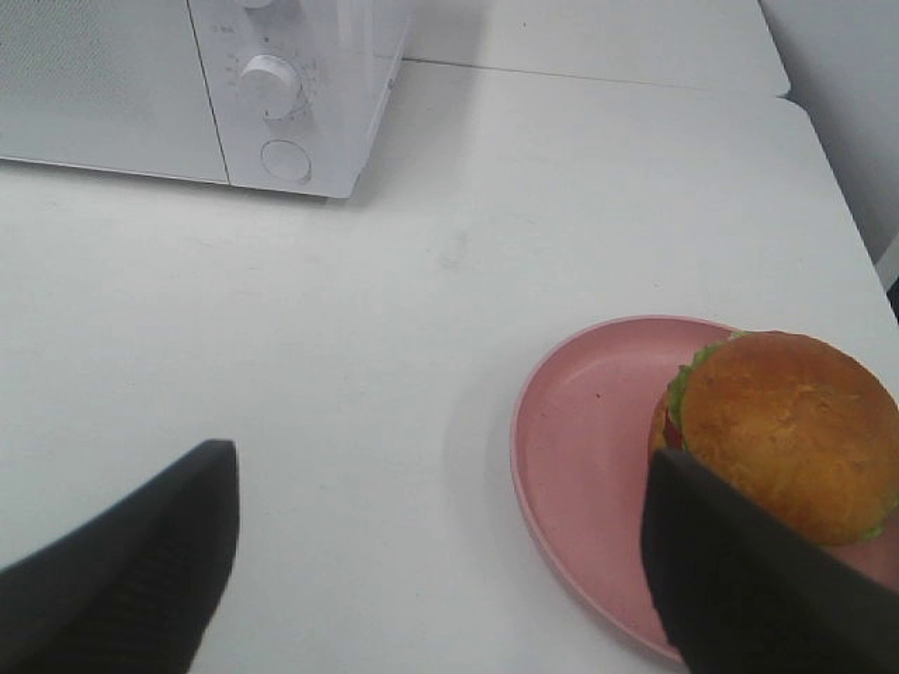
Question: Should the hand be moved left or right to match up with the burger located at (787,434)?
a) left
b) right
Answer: b

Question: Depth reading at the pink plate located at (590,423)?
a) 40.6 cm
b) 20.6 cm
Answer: a

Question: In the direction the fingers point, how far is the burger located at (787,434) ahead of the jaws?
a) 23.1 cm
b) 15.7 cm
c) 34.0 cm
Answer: b

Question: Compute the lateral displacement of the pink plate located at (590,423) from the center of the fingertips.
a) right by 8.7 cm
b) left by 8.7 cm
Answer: a

